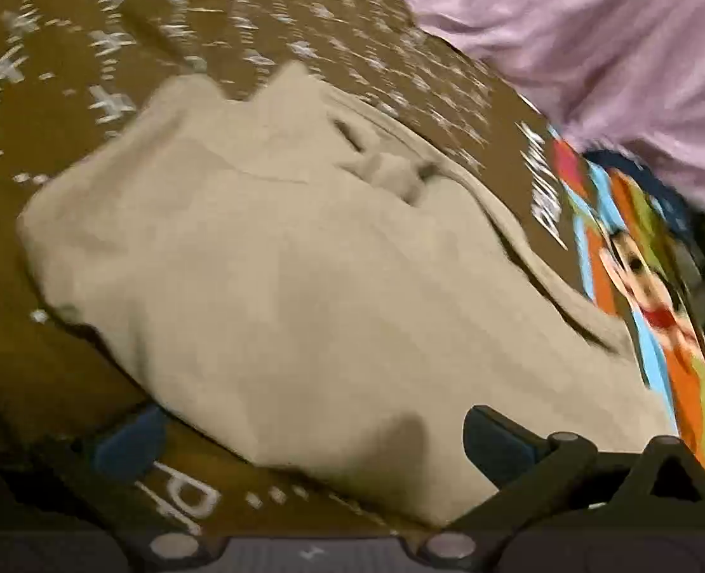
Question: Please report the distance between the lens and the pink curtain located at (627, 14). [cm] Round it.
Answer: about 97 cm

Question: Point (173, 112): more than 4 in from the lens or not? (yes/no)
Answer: yes

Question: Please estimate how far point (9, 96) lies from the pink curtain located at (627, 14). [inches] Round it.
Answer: about 55 in

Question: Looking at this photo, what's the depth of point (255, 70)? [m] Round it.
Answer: about 0.35 m

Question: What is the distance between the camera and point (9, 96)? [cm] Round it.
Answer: about 17 cm

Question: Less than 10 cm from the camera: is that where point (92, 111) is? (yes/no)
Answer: no

